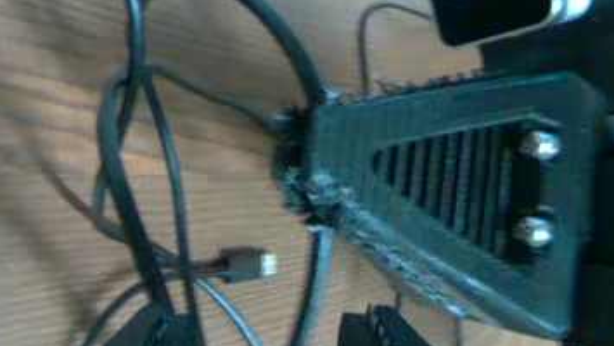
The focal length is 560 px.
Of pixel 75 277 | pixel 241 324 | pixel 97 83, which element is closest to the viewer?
pixel 75 277

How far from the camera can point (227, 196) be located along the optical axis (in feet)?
1.084

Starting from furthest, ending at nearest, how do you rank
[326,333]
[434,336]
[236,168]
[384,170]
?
[434,336]
[326,333]
[236,168]
[384,170]

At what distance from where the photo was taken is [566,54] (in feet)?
0.565

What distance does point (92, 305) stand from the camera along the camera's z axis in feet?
0.820

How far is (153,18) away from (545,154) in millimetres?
247

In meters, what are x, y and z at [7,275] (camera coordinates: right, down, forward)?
(-0.122, 0.042, 0.223)

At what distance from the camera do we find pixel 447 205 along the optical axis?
128 mm

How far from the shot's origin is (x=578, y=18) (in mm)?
167

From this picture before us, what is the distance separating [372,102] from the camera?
0.388 ft

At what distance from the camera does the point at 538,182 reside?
13.7cm

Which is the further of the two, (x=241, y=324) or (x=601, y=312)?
(x=241, y=324)

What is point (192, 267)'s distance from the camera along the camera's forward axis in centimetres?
29.8

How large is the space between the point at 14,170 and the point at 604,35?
0.227 m

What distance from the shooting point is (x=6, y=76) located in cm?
23.9

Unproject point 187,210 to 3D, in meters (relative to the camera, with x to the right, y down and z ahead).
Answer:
(-0.066, 0.020, 0.305)

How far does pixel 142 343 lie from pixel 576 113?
0.371 ft

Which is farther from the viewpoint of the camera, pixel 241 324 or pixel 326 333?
pixel 326 333

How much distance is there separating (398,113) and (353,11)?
1.342 feet

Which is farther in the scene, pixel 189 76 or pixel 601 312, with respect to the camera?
pixel 189 76

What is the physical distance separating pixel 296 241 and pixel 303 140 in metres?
0.264

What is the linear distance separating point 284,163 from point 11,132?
175 mm

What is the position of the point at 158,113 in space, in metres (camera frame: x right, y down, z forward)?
(-0.082, -0.033, 0.303)
